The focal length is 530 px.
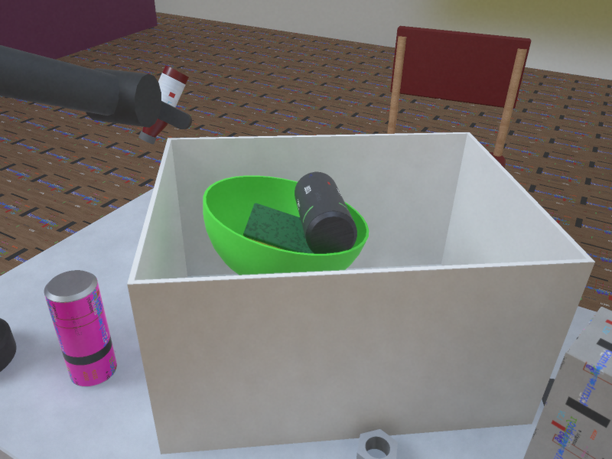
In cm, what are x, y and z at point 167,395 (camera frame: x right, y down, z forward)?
(-13.0, 15.5, 49.7)

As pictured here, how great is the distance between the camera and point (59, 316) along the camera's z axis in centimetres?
55.1

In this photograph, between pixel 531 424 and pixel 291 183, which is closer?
pixel 531 424

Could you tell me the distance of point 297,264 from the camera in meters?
0.52

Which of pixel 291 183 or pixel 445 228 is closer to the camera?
pixel 291 183

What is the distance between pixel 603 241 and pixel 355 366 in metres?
2.13

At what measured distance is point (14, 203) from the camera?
239.2cm

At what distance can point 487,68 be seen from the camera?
5.655 ft

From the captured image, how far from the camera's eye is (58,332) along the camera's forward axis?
0.57m

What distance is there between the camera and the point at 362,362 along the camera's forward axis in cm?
50.2

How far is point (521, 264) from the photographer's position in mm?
461

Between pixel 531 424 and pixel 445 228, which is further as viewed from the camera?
pixel 445 228

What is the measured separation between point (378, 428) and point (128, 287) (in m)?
0.30

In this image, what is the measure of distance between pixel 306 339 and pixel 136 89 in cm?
40.4

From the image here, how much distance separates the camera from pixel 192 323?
0.45 meters

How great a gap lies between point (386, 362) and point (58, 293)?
0.34 m

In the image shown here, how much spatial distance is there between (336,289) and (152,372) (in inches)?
7.28

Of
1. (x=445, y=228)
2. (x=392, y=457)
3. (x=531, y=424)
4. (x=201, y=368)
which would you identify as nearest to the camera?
(x=201, y=368)

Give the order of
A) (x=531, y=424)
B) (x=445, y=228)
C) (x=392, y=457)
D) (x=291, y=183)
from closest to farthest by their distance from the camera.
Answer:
(x=392, y=457), (x=531, y=424), (x=291, y=183), (x=445, y=228)

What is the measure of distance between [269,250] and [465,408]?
266mm

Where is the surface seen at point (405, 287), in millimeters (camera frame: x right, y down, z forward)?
(86, 50, 458)

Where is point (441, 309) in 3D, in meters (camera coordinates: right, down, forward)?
(0.122, 0.072, 0.477)

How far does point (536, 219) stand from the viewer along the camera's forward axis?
550 millimetres
